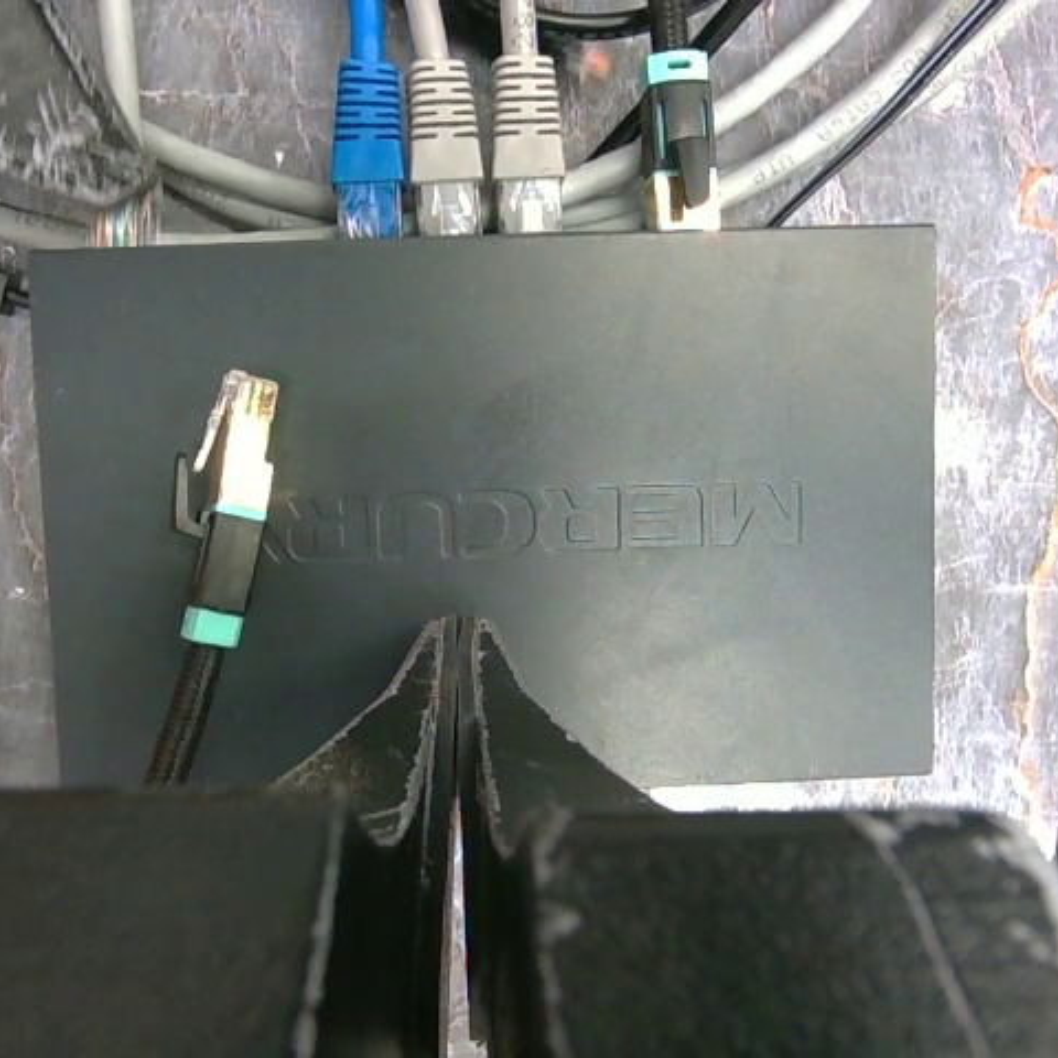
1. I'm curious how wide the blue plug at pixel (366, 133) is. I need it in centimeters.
1.2 cm
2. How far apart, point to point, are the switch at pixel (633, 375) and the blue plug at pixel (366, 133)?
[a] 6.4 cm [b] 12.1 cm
a
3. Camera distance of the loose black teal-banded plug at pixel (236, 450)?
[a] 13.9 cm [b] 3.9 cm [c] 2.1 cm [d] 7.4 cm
a
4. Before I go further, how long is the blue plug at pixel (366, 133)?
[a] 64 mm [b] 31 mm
b
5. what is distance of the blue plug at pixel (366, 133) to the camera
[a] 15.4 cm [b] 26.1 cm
a
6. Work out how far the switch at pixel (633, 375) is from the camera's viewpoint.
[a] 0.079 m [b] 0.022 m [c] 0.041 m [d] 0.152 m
d
